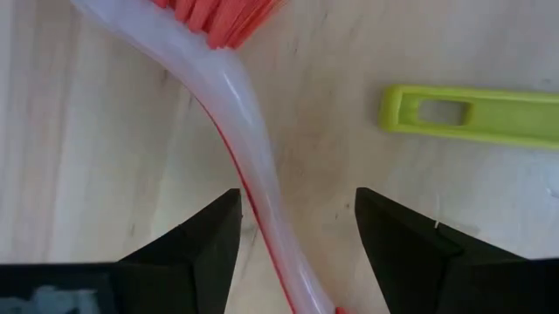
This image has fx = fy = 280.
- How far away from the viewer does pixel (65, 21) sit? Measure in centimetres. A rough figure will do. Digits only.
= 11
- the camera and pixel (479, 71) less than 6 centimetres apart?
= No
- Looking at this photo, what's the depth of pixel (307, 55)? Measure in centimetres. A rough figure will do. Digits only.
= 11
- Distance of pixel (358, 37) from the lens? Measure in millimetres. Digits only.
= 104
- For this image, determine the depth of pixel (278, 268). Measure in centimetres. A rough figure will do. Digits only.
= 11
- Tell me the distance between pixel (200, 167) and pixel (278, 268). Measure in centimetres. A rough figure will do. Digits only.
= 5
